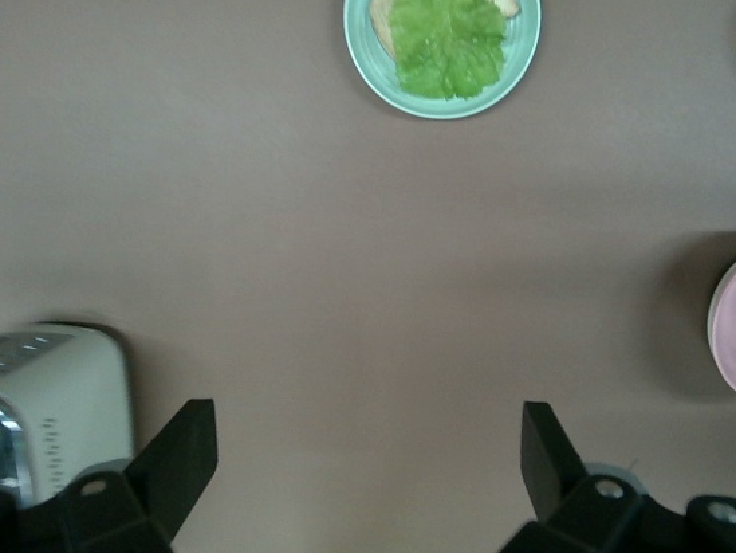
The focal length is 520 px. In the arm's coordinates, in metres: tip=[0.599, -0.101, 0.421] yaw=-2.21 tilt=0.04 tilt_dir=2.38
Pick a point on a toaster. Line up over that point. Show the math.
Toaster: pixel (50, 404)
Spot straight below the gripper: (393, 246)
Offset right in the image ≈ -0.310 m
Offset up in the image ≈ -0.119 m
Image right, in the arm's axes = (cos(yaw), sin(yaw)) = (cos(-2.21), sin(-2.21)) = (-0.597, -0.803)
Image up, in the arm's axes = (-sin(yaw), cos(yaw)) = (0.803, -0.597)
Move = offset right × image right + offset up × image up = -0.310 × (-0.597, -0.803) + (-0.119) × (0.803, -0.597) = (0.090, 0.320) m
Goal = tip + move = (0.599, -0.101) + (0.090, 0.320) = (0.689, 0.219) m
Distance to move = √(0.090² + 0.320²) = 0.332 m
Lined up to begin with (within 0.02 m)? 0.332 ≥ 0.02, so no
